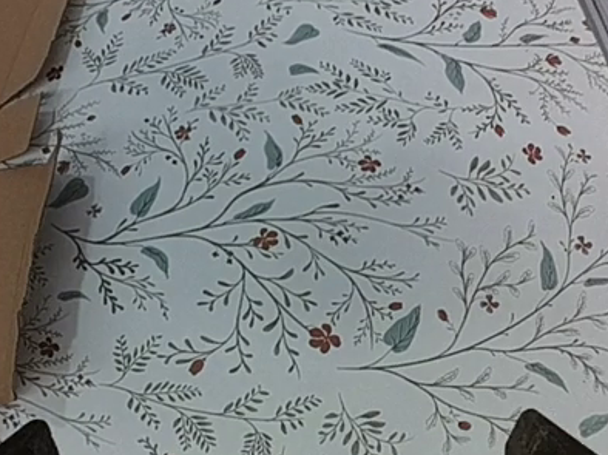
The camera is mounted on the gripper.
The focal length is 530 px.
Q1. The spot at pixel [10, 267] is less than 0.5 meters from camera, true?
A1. yes

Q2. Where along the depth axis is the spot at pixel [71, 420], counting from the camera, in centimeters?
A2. 29.7 centimeters

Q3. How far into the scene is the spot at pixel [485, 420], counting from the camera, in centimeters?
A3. 29.7 centimeters

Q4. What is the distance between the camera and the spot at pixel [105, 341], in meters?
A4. 0.317 meters

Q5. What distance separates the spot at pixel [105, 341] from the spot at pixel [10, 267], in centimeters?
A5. 9.5 centimeters

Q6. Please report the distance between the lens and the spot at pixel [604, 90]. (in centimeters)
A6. 39.5 centimeters

